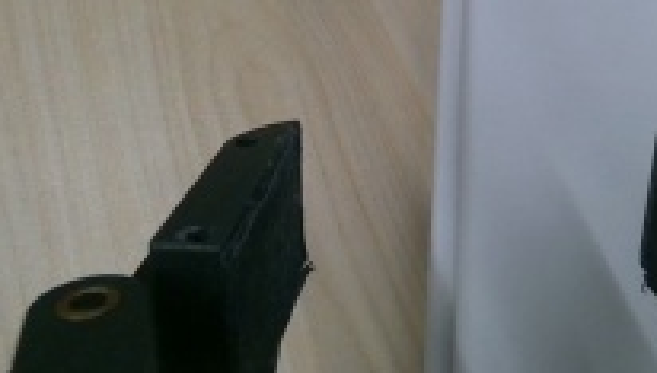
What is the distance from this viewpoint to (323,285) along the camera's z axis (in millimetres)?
154

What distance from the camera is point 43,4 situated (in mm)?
191

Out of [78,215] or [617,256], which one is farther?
[78,215]

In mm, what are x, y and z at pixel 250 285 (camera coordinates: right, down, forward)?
(-8, 11, 80)

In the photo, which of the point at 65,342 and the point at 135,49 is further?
the point at 135,49

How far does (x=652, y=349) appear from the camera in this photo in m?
0.105

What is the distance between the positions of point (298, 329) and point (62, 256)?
57 millimetres

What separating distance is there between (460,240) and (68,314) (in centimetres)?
7.6

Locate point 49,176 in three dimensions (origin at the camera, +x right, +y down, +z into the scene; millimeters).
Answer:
(-65, -3, 172)

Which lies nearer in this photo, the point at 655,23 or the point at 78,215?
the point at 655,23

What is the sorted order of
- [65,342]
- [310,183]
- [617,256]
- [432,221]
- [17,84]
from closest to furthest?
[65,342] < [617,256] < [432,221] < [310,183] < [17,84]

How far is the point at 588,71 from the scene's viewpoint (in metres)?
0.133

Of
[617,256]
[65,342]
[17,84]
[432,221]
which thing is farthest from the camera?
[17,84]

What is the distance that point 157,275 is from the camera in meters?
0.074

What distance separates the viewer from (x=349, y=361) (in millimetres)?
148

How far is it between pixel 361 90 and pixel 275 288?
8.8cm

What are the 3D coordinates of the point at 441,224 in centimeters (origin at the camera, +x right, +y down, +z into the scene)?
(2.3, 0.8, 13.9)

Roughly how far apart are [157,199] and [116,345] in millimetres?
104

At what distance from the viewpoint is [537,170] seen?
12.8 cm

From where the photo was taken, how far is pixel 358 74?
6.70 inches

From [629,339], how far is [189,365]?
74 millimetres

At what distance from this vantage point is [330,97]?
16.9 centimetres

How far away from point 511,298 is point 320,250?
49 millimetres
